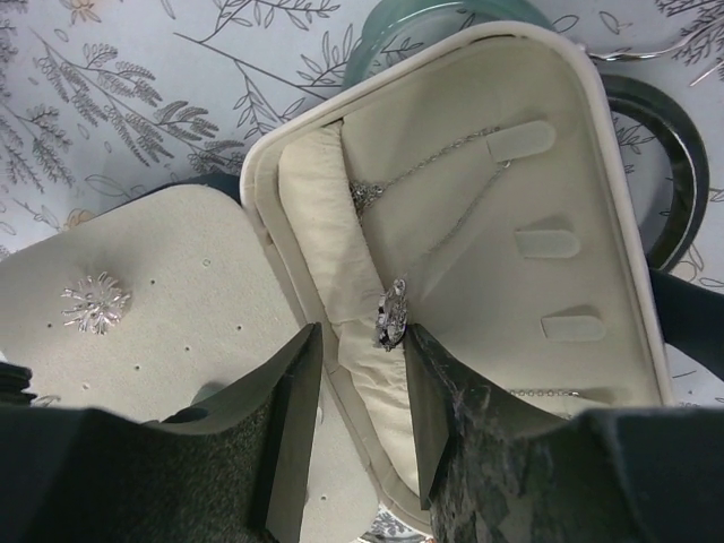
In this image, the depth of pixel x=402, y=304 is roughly 5.6 inches.
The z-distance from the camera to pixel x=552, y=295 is 4.7 inches.
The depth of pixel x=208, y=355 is 6.3 inches.
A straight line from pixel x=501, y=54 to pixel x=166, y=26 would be 5.1 inches long.
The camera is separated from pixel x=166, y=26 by 6.4 inches.
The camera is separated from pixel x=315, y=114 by 5.0 inches.
